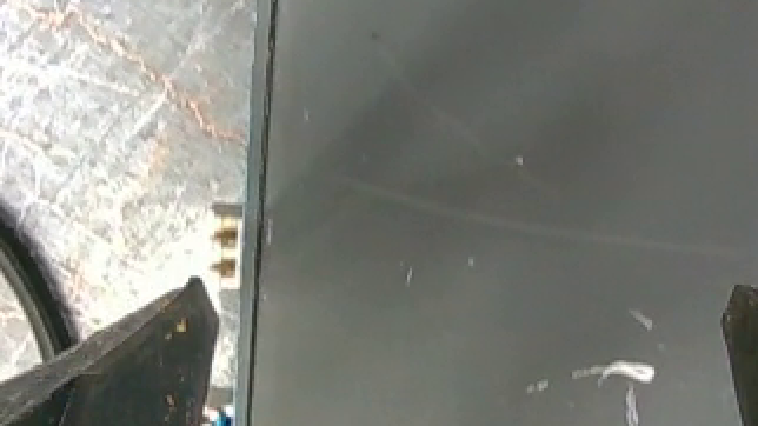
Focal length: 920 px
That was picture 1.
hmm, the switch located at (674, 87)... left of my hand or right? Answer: Right.
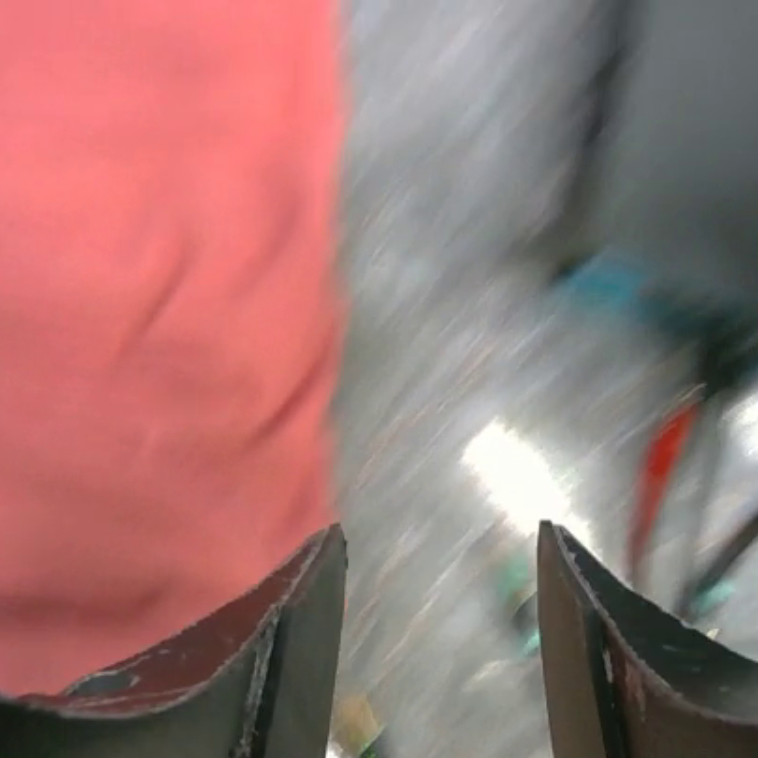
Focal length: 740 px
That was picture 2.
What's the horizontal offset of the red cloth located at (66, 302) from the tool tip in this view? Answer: 4.8 inches left.
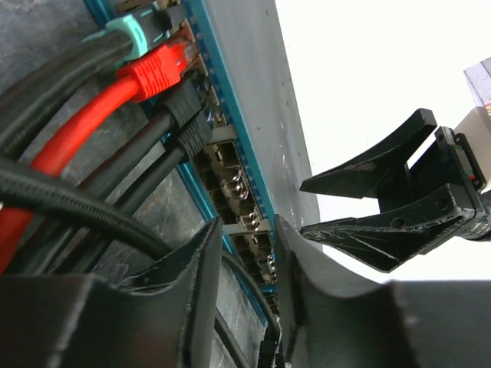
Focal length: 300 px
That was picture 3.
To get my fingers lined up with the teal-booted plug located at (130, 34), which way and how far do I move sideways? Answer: 1.3 inches left.
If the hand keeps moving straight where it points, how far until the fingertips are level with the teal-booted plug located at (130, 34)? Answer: 0.4 inches.
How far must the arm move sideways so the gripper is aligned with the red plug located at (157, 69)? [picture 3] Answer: 1.2 inches left.
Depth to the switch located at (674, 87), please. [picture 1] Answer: 6.6 inches.
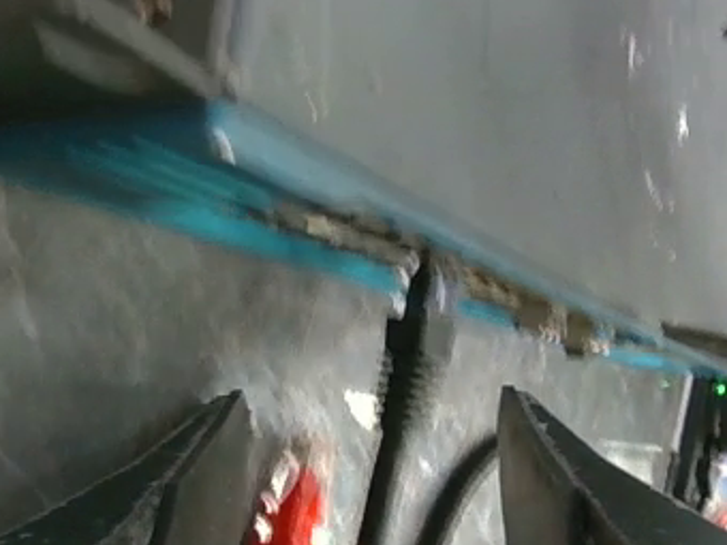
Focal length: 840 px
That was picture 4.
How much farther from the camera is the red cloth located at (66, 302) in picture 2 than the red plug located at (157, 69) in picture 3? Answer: 5.2 inches.
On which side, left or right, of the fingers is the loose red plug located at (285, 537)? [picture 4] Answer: Left.
